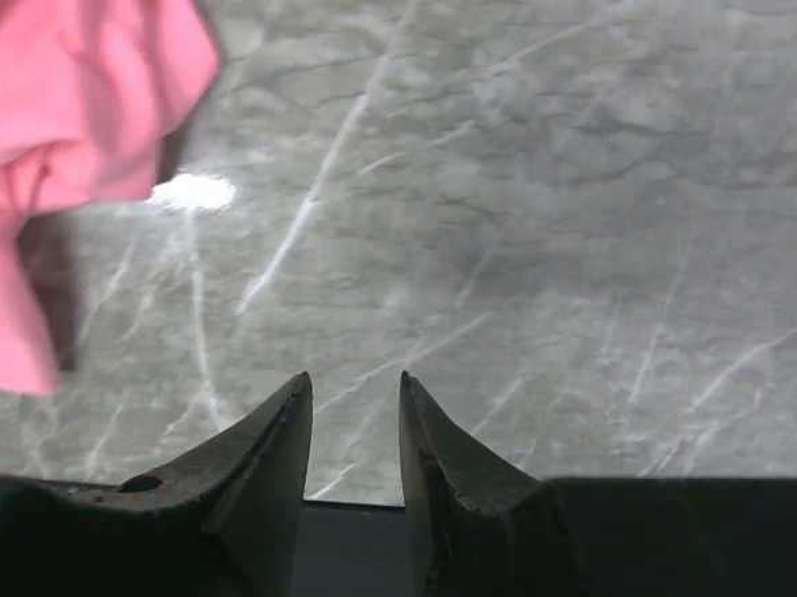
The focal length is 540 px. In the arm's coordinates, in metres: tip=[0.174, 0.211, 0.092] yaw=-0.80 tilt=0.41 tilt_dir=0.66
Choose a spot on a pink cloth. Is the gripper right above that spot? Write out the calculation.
Pink cloth: pixel (55, 95)
Going straight down, the gripper lands at: (352, 279)
Gap right in the image ~ -0.084 m
Gap up in the image ~ 0.074 m
Image right, in the arm's axes = (cos(yaw), sin(yaw)) = (cos(-0.80), sin(-0.80)) = (0.697, -0.717)
Image up, in the arm's axes = (-sin(yaw), cos(yaw)) = (0.717, 0.697)
Move = gap right * image right + gap up * image up = -0.084 * (0.697, -0.717) + 0.074 * (0.717, 0.697) = (-0.005, 0.112) m
Target = tip + move = (0.174, 0.211) + (-0.005, 0.112) = (0.169, 0.323) m
Distance to move = sqrt((-0.005)**2 + 0.112**2) = 0.112 m
Lined up (within 0.02 m)? 0.112 >= 0.02, so no
